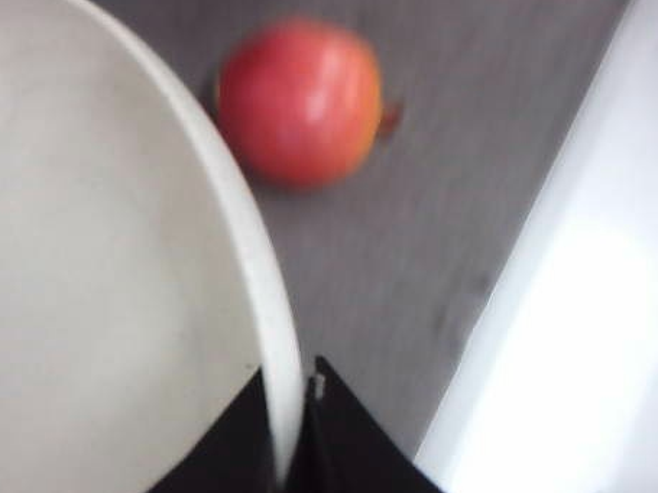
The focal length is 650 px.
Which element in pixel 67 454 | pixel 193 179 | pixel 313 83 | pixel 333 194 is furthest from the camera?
pixel 333 194

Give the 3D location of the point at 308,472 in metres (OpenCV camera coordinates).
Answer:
(-0.003, 0.036, 0.108)

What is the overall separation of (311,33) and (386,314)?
145 mm

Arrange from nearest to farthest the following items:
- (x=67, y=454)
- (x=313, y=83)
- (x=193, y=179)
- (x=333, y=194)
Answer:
1. (x=193, y=179)
2. (x=67, y=454)
3. (x=313, y=83)
4. (x=333, y=194)

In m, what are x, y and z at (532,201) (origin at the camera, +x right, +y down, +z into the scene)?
(0.108, -0.024, 0.356)

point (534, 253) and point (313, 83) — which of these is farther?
point (534, 253)

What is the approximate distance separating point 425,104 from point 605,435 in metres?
0.193

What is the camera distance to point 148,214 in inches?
5.82

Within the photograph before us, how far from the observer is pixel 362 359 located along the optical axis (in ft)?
1.103

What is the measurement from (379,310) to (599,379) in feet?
0.377

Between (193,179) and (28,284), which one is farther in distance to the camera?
(28,284)

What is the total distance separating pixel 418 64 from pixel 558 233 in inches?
4.71

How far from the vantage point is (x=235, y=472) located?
85 millimetres

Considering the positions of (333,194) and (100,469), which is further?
(333,194)

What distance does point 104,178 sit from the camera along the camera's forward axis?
154mm

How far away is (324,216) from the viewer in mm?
349

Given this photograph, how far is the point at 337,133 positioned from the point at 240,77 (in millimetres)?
53

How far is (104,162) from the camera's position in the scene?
154mm

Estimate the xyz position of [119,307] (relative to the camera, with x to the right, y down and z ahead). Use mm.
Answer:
(-49, 14, 152)

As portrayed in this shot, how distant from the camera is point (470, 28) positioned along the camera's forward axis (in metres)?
0.375

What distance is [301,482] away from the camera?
106 mm

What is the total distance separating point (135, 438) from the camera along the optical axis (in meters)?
0.149

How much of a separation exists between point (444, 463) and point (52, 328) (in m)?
0.227
